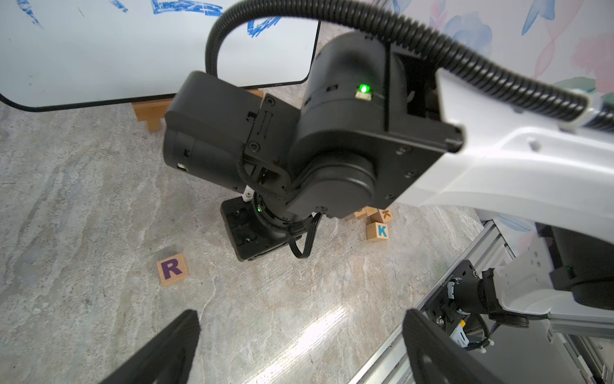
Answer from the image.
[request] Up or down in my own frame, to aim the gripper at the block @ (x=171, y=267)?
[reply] In the tool frame, the vertical direction toward the block @ (x=171, y=267) is down.
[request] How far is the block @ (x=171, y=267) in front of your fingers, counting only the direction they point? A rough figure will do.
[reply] The forward offset of the block @ (x=171, y=267) from the gripper's fingertips along the tool axis is 14cm.
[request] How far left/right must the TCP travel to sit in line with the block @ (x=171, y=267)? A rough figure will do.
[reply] In the left-right direction, the block @ (x=171, y=267) is displaced from the claw by 16cm left.
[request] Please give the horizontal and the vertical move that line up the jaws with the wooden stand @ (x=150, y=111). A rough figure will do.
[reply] For a straight-on approach to the wooden stand @ (x=150, y=111), shift the end effector 21cm left and 5cm up.
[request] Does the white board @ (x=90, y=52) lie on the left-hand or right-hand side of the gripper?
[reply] With respect to the fingers, the white board @ (x=90, y=52) is located on the left.
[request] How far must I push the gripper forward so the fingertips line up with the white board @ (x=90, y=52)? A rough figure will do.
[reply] The gripper's remaining advance to be level with the white board @ (x=90, y=52) is 22cm.
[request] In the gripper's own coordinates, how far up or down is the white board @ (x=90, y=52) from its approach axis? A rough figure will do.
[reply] The TCP, moving up or down in the gripper frame to center on the white board @ (x=90, y=52), needs to go 11cm up.
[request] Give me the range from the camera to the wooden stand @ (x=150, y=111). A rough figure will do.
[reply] The distance from the camera to the wooden stand @ (x=150, y=111) comes out to 29cm.
